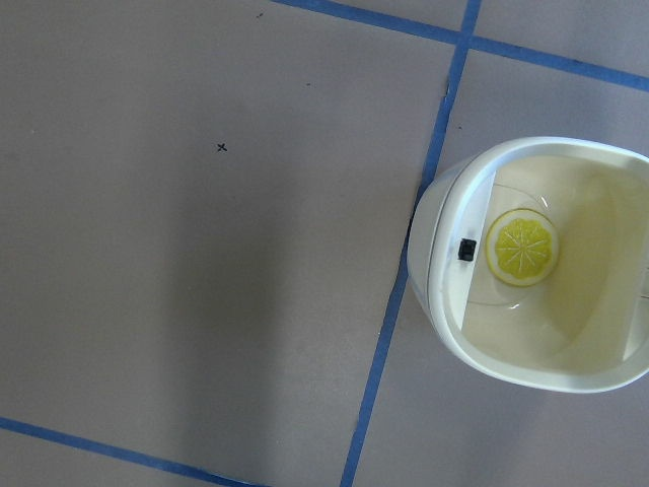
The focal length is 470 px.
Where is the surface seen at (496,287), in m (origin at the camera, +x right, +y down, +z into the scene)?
(0.137, 0.037, 0.376)

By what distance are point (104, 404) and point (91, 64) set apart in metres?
0.281

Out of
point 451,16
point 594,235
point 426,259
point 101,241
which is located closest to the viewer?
point 426,259

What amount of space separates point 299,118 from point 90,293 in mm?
226

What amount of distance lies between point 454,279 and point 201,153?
23.0cm

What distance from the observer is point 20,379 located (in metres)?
0.400

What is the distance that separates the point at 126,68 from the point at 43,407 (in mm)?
294

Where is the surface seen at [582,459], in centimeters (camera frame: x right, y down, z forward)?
(21.6, 18.2, 39.2)

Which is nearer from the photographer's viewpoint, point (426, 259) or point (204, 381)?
point (426, 259)

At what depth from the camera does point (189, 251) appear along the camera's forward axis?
386 mm

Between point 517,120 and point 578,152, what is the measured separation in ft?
0.459

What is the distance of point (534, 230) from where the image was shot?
1.210ft

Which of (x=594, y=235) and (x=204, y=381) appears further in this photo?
(x=204, y=381)

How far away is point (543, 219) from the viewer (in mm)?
368

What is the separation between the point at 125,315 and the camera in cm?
39.2

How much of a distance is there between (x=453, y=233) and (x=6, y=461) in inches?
16.92

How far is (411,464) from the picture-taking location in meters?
0.397

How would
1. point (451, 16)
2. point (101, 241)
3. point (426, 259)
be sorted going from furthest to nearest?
point (101, 241) > point (451, 16) > point (426, 259)

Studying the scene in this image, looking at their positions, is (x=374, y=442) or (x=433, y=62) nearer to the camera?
(x=433, y=62)

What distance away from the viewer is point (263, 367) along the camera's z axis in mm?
393

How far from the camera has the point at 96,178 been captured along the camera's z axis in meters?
0.382

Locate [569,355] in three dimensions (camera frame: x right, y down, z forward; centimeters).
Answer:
(15.7, 7.4, 30.3)

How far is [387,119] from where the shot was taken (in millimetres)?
371
